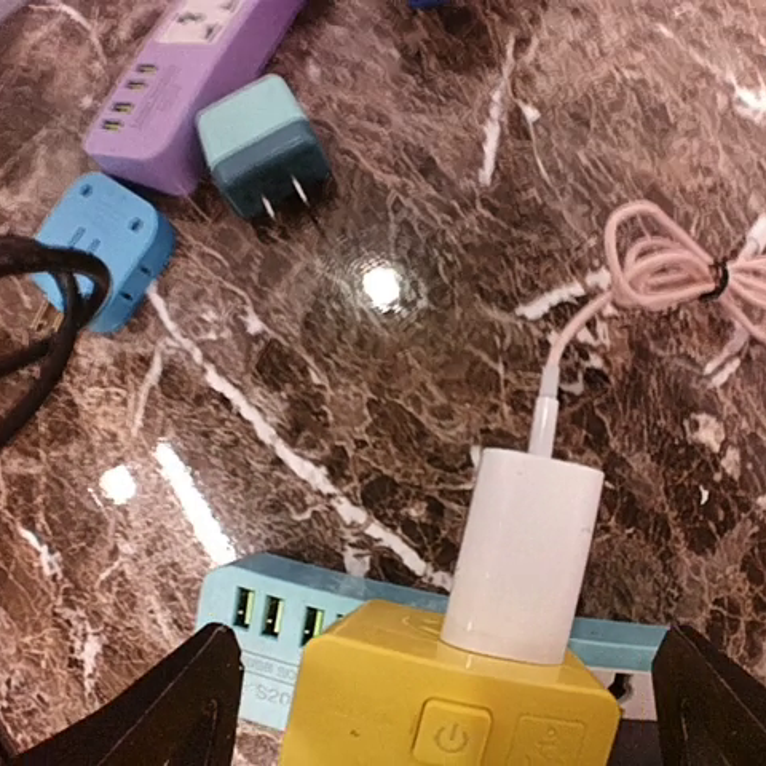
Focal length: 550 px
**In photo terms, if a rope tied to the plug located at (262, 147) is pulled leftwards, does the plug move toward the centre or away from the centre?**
Away from the centre

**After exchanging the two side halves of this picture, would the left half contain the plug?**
No

